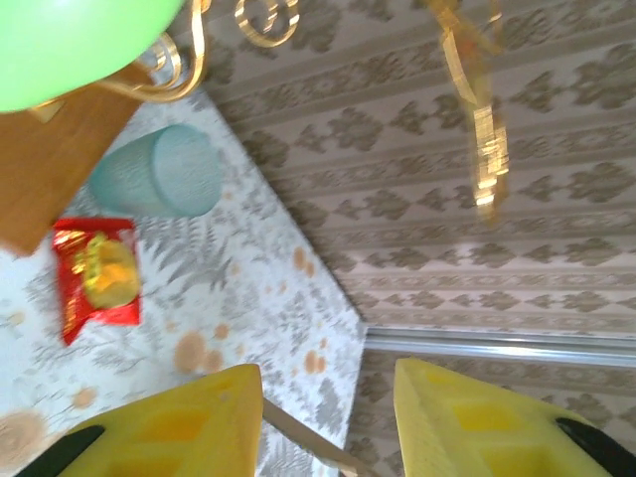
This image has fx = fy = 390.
How far left or right of the fingertips is the red snack packet (inches)? No need to be exact. Number only. Count right as positive. -7
What's the sideways correction so the jaws line up with the wooden slab (inches)? No need to be exact. Number only. Use signs: + is right. -8
Along the approach axis only, how far from the fingertips to the wooden slab (inches)? No need to be exact. Number only. 9
